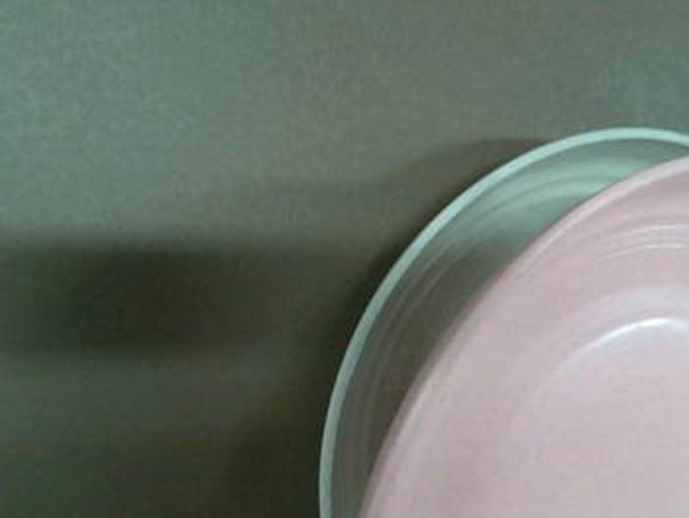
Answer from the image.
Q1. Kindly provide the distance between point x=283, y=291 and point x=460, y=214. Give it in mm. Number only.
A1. 54

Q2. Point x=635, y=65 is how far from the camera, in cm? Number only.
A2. 24.4

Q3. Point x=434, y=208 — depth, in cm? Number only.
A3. 22.7

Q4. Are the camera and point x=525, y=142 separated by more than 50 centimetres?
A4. No.

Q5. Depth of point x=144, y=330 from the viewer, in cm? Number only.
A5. 20.4

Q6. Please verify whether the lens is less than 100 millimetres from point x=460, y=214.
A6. No.

